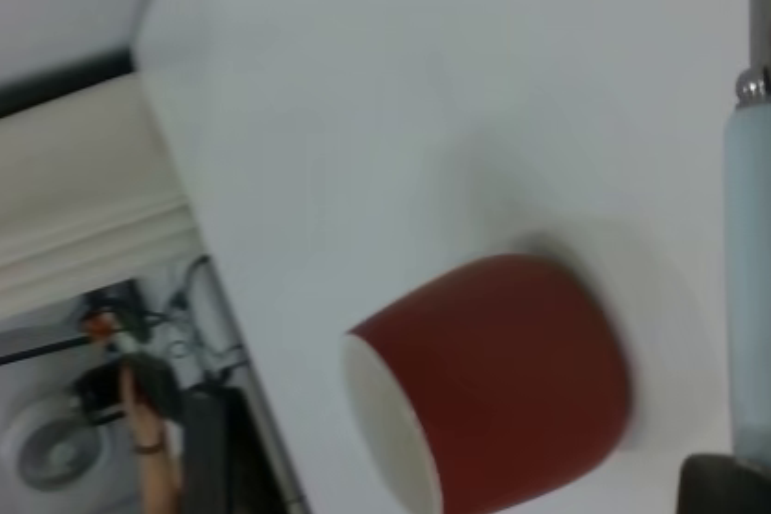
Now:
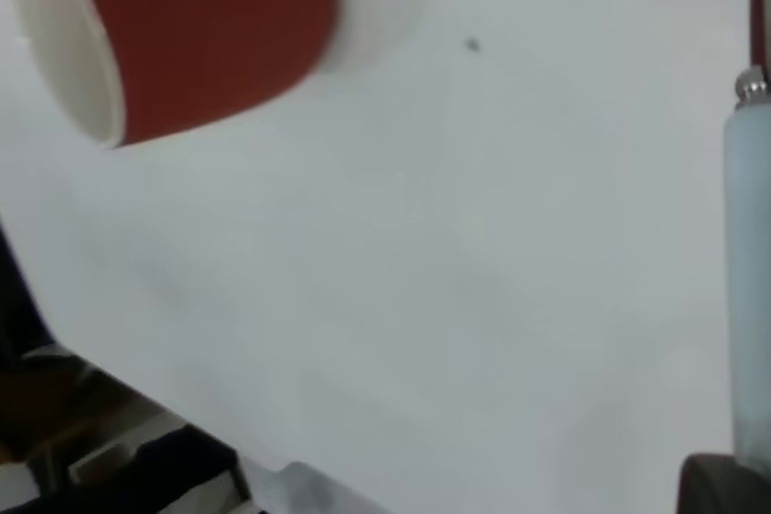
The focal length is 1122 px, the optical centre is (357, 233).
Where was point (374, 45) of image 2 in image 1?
[669, 428]
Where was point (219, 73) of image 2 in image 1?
[524, 462]
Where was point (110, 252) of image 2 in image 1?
out of view
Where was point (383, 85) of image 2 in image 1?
hidden
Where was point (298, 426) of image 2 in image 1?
out of view
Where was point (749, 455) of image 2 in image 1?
on the gripper
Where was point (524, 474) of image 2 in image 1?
out of view
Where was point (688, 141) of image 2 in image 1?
out of view
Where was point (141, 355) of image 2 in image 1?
out of view
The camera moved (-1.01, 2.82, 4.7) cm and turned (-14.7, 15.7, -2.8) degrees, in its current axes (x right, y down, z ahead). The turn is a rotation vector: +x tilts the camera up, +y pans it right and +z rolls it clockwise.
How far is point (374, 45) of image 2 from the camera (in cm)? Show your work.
Match in image 1: (669, 428)
Lens distortion: small
Without the rotation = (669, 428) rotated by (14.7, -15.7, 2.8) degrees = (348, 141)
Shift in y = 141 − 45 = 96 px
Pixels from centre = 141 − 233 = -92 px
Depth = (focal length × move down − pixels from centre × move ahead) ÷ shift = (1122 × 2.82 − (-92) × 4.7) ÷ 96 = (3164.04 − (-432.4)) ÷ 96 = 3596.44 ÷ 96 = 37.5 cm
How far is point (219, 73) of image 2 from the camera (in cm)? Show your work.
Match in image 1: (524, 462)
Lens distortion: small
Without the rotation = (524, 462) rotated by (14.7, -15.7, 2.8) degrees = (209, 169)
Shift in y = 169 − 73 = 96 px
Pixels from centre = 169 − 233 = -64 px
Depth = (focal length × move down − pixels from centre × move ahead) ÷ shift = (1122 × 2.82 − (-64) × 4.7) ÷ 96 = (3164.04 − (-300.8)) ÷ 96 = 3464.84 ÷ 96 = 36.1 cm
